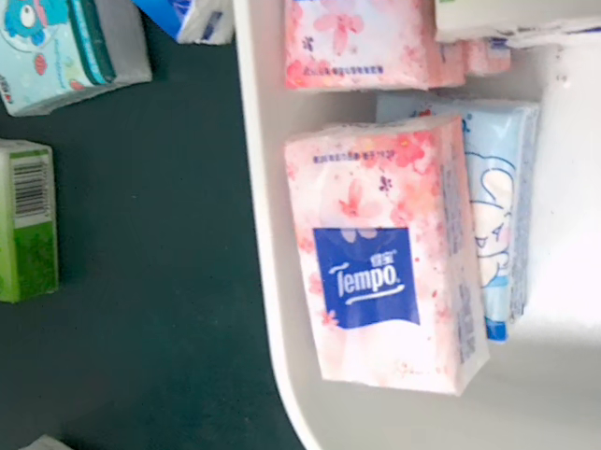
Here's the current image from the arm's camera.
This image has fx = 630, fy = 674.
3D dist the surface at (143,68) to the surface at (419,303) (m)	0.188
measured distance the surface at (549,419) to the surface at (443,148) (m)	0.099
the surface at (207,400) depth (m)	0.334
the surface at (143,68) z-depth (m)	0.312
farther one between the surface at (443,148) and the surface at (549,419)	surface at (549,419)
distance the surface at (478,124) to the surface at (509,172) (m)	0.018
